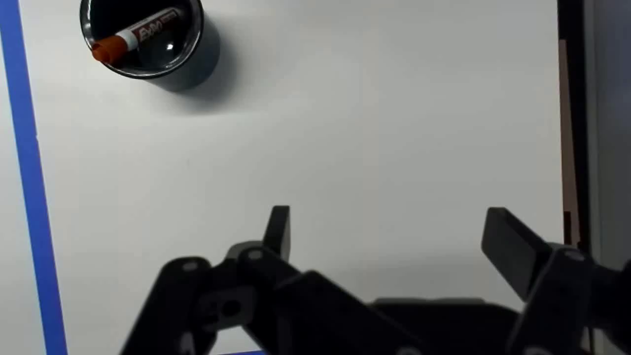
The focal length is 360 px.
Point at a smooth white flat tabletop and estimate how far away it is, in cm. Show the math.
Pixel: (345, 138)
Edges: (44, 178), (559, 165)
Apparent size = sqrt((559 - 44)^2 + (178 - 165)^2) = 515 px
Physical size: about 59.9 cm
Distance = focal length * physical size / apparent size = 360 * 59.9 / 515 = 41.9 cm
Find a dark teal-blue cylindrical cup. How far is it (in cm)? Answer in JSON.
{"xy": [199, 69], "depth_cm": 36.2}
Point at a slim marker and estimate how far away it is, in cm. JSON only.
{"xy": [147, 29], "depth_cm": 33.4}
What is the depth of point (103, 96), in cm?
40.2
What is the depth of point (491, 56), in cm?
42.1
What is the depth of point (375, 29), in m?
0.41
